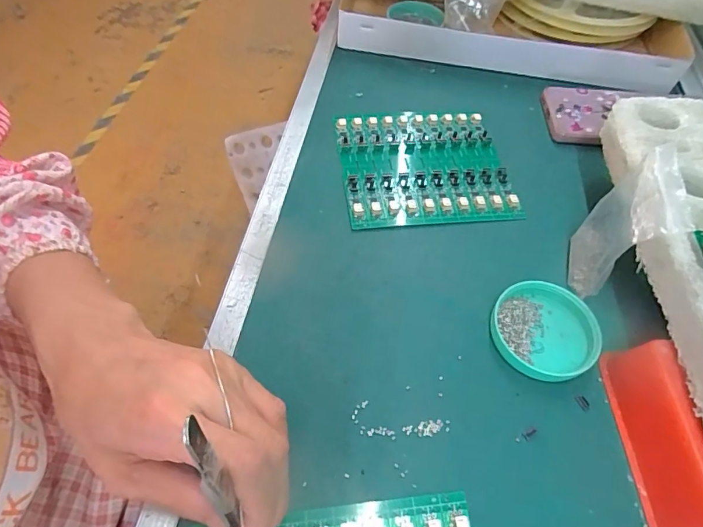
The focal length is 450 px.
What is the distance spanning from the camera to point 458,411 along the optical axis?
0.266 meters

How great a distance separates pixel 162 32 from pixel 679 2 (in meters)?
1.967

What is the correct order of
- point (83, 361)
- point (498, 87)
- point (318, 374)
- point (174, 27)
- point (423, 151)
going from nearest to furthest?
1. point (83, 361)
2. point (318, 374)
3. point (423, 151)
4. point (498, 87)
5. point (174, 27)

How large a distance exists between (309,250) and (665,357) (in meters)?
0.226

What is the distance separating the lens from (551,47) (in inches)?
17.25

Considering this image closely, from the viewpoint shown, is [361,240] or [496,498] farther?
[361,240]

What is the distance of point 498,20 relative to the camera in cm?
51.0

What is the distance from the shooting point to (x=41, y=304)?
231mm

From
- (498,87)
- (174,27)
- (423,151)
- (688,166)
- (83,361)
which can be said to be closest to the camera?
(83,361)

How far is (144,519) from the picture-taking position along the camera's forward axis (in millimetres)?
226

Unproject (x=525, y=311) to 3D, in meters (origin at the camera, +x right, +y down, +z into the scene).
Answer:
(0.118, 0.033, 0.305)

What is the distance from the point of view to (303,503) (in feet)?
0.764

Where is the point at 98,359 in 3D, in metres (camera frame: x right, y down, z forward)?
(-0.117, 0.045, 0.209)

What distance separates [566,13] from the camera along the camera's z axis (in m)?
0.485

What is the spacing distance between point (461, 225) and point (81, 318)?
0.260 m

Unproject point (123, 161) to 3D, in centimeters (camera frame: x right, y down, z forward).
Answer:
(-75.7, -33.9, 149.5)

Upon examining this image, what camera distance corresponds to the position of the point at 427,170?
0.376 meters

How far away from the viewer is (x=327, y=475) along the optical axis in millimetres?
243

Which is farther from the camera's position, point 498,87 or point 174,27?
point 174,27

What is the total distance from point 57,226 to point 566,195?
37.7cm

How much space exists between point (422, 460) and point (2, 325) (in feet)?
0.960

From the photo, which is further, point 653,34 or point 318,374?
point 653,34

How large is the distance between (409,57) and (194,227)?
3.297 ft
